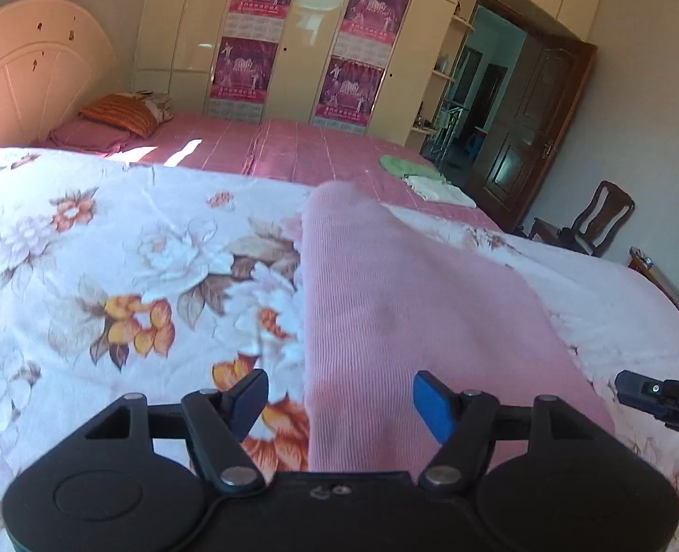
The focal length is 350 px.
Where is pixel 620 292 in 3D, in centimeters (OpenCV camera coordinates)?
(56.8, 2.4, 52.9)

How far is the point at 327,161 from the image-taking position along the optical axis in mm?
1376

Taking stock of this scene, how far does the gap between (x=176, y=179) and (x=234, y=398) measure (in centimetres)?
36.8

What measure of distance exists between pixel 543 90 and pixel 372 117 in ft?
5.748

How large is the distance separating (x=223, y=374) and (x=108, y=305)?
0.355 feet

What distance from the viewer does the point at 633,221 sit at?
1.763 m

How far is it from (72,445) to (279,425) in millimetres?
151

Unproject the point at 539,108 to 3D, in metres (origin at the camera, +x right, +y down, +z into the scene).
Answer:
(1.844, -1.594, 2.557)

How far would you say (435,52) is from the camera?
6.926 ft

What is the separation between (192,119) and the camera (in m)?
1.748

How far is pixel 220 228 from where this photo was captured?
13.14 inches

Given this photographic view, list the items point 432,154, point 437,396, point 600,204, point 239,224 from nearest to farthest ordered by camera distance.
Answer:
point 437,396 < point 239,224 < point 600,204 < point 432,154

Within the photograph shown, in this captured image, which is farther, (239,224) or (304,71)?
(304,71)

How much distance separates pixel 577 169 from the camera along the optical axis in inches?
90.41

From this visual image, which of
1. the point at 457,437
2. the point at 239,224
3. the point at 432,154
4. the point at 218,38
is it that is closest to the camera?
the point at 457,437

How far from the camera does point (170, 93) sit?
78.07 inches

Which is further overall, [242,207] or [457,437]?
[242,207]

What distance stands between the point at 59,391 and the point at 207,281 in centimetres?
15.2

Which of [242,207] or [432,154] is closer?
[242,207]

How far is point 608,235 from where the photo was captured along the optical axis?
1967 millimetres

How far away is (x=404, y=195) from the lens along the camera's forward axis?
1281 millimetres

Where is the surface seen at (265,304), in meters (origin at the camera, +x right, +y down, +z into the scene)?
(-0.059, 0.022, 0.273)

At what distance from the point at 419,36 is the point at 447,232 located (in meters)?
2.323
